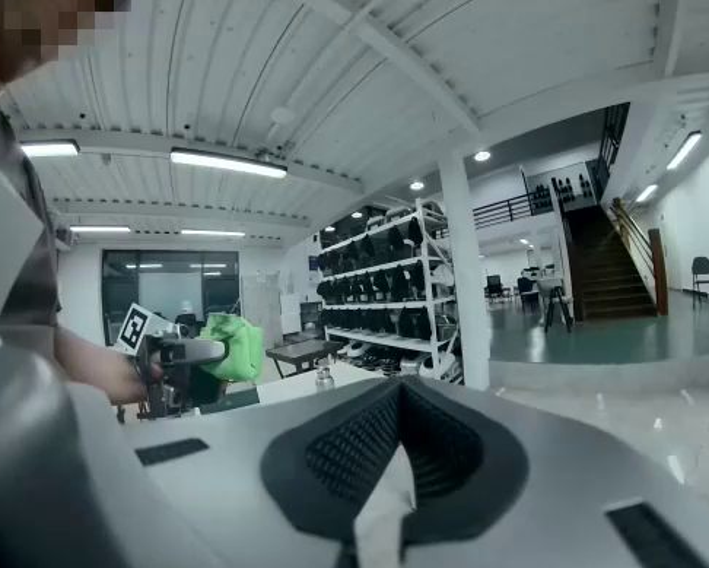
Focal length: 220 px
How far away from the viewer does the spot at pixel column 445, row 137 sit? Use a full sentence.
Relative to the camera, the spot at pixel column 445, row 137 sits at a depth of 6.9 ft.
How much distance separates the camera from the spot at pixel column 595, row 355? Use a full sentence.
The estimated depth of the spot at pixel column 595, row 355 from the camera is 4.2 ft.
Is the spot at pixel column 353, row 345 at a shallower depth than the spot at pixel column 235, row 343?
no
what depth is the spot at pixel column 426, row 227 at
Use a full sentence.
The distance between the lens and the spot at pixel column 426, row 227 is 7.5 ft.
